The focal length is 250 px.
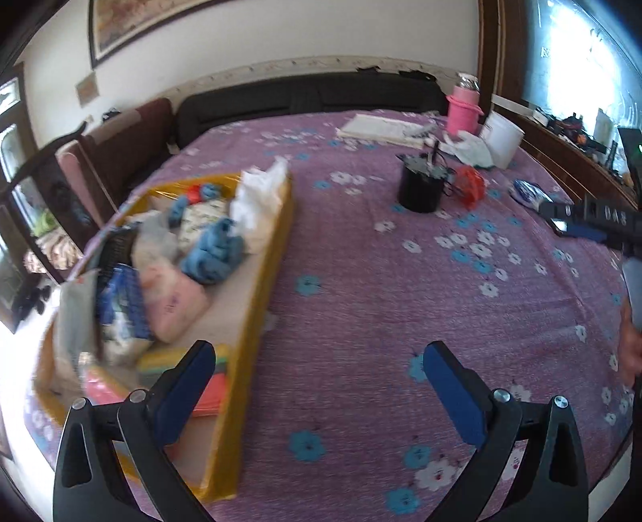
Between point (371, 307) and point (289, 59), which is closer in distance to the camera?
point (371, 307)

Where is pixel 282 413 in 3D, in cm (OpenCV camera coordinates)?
(-2.4, 9.2, 13.9)

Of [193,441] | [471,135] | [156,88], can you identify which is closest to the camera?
[193,441]

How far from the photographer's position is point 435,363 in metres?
0.092

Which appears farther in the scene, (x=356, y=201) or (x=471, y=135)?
(x=471, y=135)

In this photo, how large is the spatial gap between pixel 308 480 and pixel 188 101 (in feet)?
6.176

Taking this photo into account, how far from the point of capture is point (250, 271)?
0.720ft

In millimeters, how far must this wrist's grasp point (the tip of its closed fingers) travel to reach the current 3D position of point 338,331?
52

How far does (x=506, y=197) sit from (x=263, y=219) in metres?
0.371

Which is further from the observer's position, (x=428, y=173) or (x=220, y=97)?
(x=220, y=97)

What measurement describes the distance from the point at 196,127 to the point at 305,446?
1.734 m

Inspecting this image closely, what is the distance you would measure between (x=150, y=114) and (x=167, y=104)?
259mm

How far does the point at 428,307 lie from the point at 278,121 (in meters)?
0.638

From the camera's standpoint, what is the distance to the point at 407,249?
0.235 m

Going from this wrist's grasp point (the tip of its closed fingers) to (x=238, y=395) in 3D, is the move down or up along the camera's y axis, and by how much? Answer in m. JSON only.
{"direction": "down", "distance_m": 0.036}

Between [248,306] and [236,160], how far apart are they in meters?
0.371

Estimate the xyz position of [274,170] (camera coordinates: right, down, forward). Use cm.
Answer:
(-4.9, -10.7, 24.8)

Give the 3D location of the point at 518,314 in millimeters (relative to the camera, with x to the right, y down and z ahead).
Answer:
(186, 42, 173)

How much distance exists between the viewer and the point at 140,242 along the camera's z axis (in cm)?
21.0

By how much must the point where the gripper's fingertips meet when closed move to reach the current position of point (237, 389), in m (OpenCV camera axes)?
(-0.045, 0.032, -0.010)

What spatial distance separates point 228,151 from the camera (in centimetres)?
46.4

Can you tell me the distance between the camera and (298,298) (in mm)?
202

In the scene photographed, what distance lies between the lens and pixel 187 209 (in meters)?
0.262

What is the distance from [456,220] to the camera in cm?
26.7

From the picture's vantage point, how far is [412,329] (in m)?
0.176

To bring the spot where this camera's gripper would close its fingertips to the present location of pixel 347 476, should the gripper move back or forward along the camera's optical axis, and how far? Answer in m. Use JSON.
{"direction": "back", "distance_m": 0.022}

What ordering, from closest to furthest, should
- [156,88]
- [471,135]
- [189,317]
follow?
1. [189,317]
2. [471,135]
3. [156,88]
